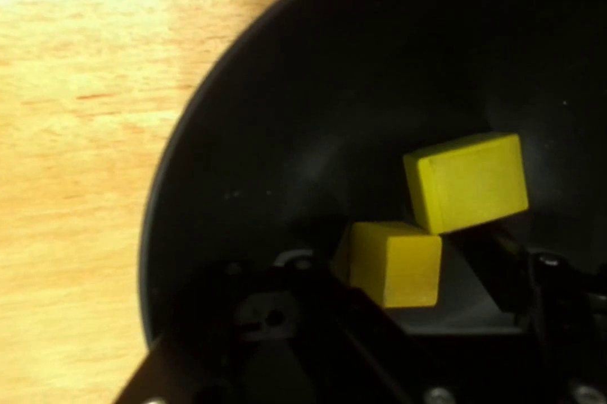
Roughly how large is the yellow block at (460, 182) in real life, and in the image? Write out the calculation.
Actual size ~ 4.0 cm
Opposite edges: (410, 196), (522, 167)
Size in pixels = sqrt((522 - 410)**2 + (196 - 167)**2) = 116 px
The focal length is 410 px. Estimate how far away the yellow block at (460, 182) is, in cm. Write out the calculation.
Depth = focal length * actual size / size in pixels = 410 * 4.0 / 116 = 14.1 cm
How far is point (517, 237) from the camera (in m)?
0.168
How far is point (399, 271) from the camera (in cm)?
13.9
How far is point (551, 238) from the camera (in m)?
0.164
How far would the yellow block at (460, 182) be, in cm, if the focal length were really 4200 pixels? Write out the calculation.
Depth = focal length * actual size / size in pixels = 4200 * 4.0 / 116 = 144.8 cm
